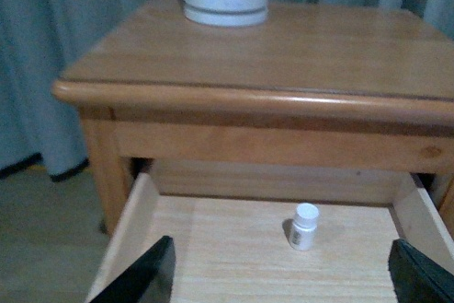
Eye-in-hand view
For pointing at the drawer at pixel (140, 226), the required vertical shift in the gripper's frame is down.
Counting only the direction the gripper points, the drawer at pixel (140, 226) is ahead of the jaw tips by 25 centimetres.
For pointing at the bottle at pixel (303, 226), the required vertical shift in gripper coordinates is down.
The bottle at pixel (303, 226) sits 31 centimetres from the gripper's fingertips.
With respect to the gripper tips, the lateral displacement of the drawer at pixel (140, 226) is 13 centimetres to the left.
